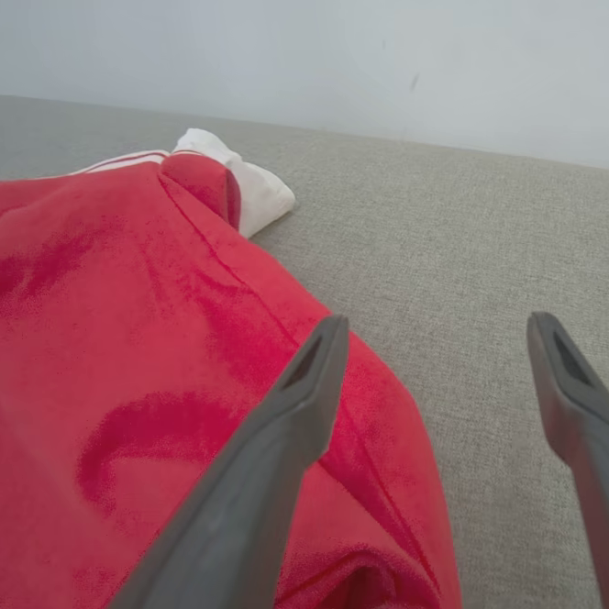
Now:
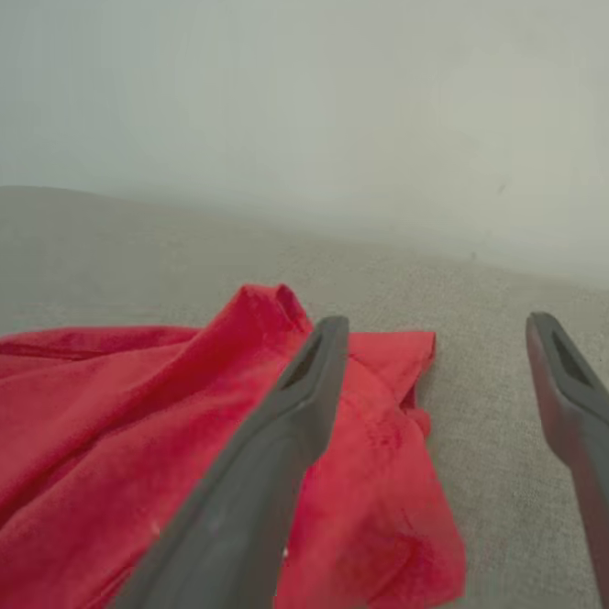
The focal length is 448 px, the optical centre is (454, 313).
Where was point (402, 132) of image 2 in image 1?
[306, 11]
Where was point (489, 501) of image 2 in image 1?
[357, 233]
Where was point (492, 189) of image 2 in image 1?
[388, 69]
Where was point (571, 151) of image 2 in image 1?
[451, 34]
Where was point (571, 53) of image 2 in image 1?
out of view
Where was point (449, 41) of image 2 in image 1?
out of view
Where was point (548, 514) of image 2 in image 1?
[396, 239]
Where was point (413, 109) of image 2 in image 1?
out of view
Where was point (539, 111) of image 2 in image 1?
out of view
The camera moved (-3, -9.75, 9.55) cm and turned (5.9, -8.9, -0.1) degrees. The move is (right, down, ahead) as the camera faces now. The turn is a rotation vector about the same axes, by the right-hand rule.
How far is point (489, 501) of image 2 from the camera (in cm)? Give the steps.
Match in image 1: (357, 233)
Lens distortion: small
With the camera's turn undone = (357, 233) rotated by (-5.9, 8.9, 0.1) degrees = (429, 281)
Parallax in y = 281 − 501 = -220 px
Pixels from centre = 281 − 313 = -32 px
Depth = (focal length × move down − pixels from centre × move ahead) / parallax = (448 × (-9.75) − (-32) × 9.55) / (-220) = (-4368 − (-305.6)) / (-220) = -4062.4 / (-220) = 18.5 cm
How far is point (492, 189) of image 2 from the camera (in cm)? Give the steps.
Match in image 1: (388, 69)
Lens distortion: small
With the camera's turn undone = (388, 69) rotated by (-5.9, 8.9, 0.1) degrees = (460, 128)
Parallax in y = 128 − 189 = -61 px
Pixels from centre = 128 − 313 = -185 px
Depth = (focal length × move down − pixels from centre × move ahead) / parallax = (448 × (-9.75) − (-185) × 9.55) / (-61) = (-4368 − (-1766.75)) / (-61) = -2601.25 / (-61) = 42.6 cm
